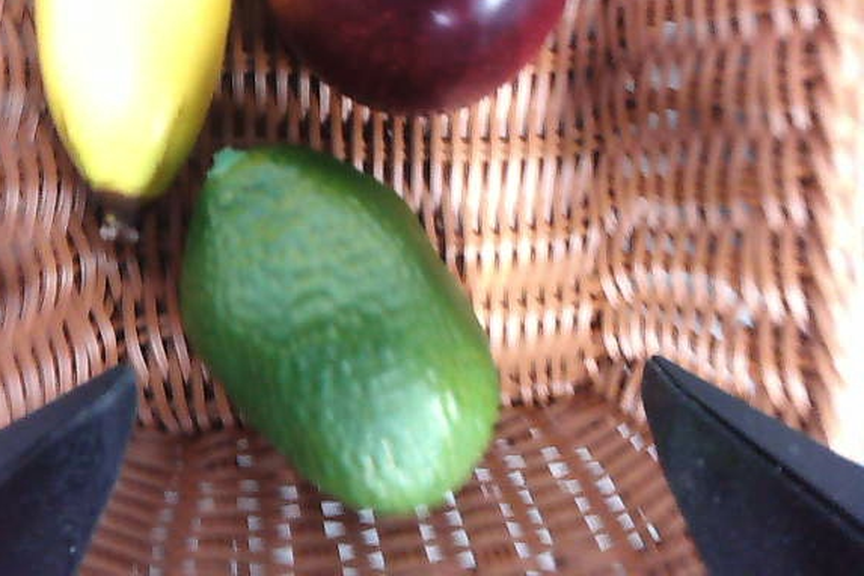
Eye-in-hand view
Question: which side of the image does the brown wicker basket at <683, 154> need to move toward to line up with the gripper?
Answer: Left.

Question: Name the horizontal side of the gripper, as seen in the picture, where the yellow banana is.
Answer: Left.

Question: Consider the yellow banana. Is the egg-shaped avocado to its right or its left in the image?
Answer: Right.

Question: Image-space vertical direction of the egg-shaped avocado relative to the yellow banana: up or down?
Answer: Down.

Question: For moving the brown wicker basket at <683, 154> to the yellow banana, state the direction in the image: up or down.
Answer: Up.

